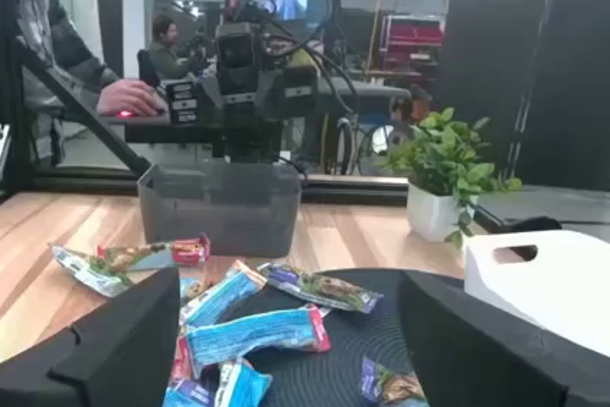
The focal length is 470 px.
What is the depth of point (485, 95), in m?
3.831
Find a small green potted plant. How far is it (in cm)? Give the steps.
Location: (436, 158)
Edges: (409, 213), (484, 141)
Size in the image = sqrt((484 - 409)^2 + (213 - 141)^2) = 104 px
Physical size ≈ 13.4 cm
Depth = focal length * physical size / size in the image = 470 * 13.4 / 104 = 60.6 cm
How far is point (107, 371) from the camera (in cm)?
6.4
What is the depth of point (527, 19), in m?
3.540
